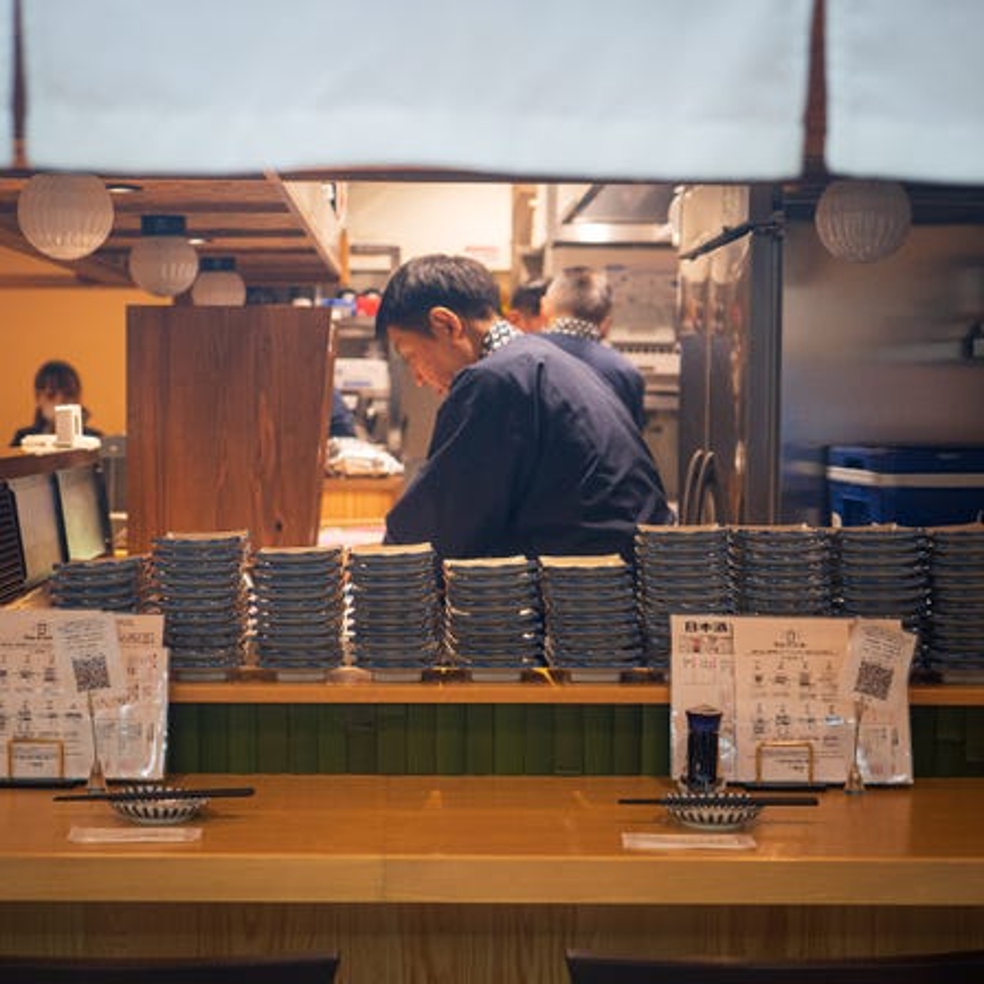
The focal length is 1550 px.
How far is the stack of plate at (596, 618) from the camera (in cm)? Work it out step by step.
Edges: (589, 557), (589, 680)
True size ≈ 21.9 cm
Size in pixels = 680 - 557 = 123 px
Depth = focal length · true size / size in pixels = 1550 · 21.9 / 123 = 276.0 cm
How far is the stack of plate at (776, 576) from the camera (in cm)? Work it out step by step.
Edges: (733, 568), (833, 568)
True size ≈ 18.0 cm
Size in pixels = 833 - 733 = 100 px
Depth = focal length · true size / size in pixels = 1550 · 18.0 / 100 = 279.0 cm
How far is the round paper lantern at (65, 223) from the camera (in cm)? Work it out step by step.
Edges: (16, 216), (114, 216)
True size ≈ 23.5 cm
Size in pixels = 114 - 16 = 98 px
Depth = focal length · true size / size in pixels = 1550 · 23.5 / 98 = 371.7 cm
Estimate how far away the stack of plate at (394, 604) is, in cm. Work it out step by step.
Edges: (395, 546), (395, 678)
True size ≈ 23.4 cm
Size in pixels = 678 - 546 = 132 px
Depth = focal length · true size / size in pixels = 1550 · 23.4 / 132 = 274.8 cm
